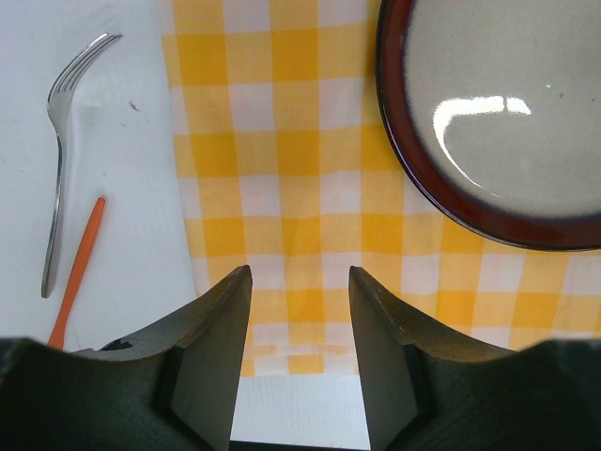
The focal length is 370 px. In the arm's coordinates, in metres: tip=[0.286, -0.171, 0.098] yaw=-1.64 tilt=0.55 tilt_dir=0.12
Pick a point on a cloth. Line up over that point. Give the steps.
Cloth: at (297, 192)
Going straight down, the gripper lands at: (315, 217)
Error right in the image ≈ -0.011 m
Error up in the image ≈ 0.015 m
Image right, in the arm's axes = (cos(yaw), sin(yaw)) = (cos(-1.64), sin(-1.64)) = (-0.069, -0.998)
Image up, in the arm's axes = (-sin(yaw), cos(yaw)) = (0.998, -0.069)
Move = error right × image right + error up × image up = -0.011 × (-0.069, -0.998) + 0.015 × (0.998, -0.069) = (0.016, 0.010) m
New position = tip + move = (0.286, -0.171) + (0.016, 0.010) = (0.302, -0.161) m
Length of the move = √(0.016² + 0.010²) = 0.019 m
Lined up before moving (within 0.02 m)? 0.019 < 0.02, so yes
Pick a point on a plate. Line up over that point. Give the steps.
Plate: at (489, 85)
Going straight down, the gripper lands at: (315, 217)
Error right in the image ≈ 0.086 m
Error up in the image ≈ 0.073 m
Image right, in the arm's axes = (cos(yaw), sin(yaw)) = (cos(-1.64), sin(-1.64)) = (-0.069, -0.998)
Image up, in the arm's axes = (-sin(yaw), cos(yaw)) = (0.998, -0.069)
Move = error right × image right + error up × image up = 0.086 × (-0.069, -0.998) + 0.073 × (0.998, -0.069) = (0.067, -0.091) m
New position = tip + move = (0.286, -0.171) + (0.067, -0.091) = (0.353, -0.262) m
Length of the move = √(0.067² + (-0.091)²) = 0.113 m
Lined up before moving (within 0.02 m)? 0.113 ≥ 0.02, so no
